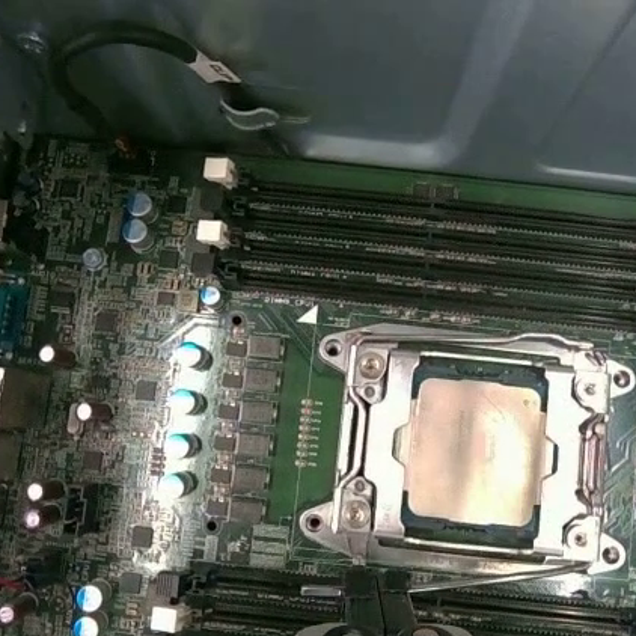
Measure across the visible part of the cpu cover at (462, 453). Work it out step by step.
Real size ≈ 8.2 cm
Edges: (340, 445), (604, 463)
Size in pixels = √((604 - 340)² + (463 - 445)²) = 265 px
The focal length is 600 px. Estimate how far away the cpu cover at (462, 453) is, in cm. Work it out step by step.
Depth = focal length · real size / size in pixels = 600 · 8.2 / 265 = 18.6 cm
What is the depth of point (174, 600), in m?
0.17
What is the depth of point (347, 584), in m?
0.15
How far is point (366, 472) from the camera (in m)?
0.18
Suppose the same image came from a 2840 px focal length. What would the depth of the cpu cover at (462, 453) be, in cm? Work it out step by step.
Depth = focal length · real size / size in pixels = 2840 · 8.2 / 265 = 87.9 cm
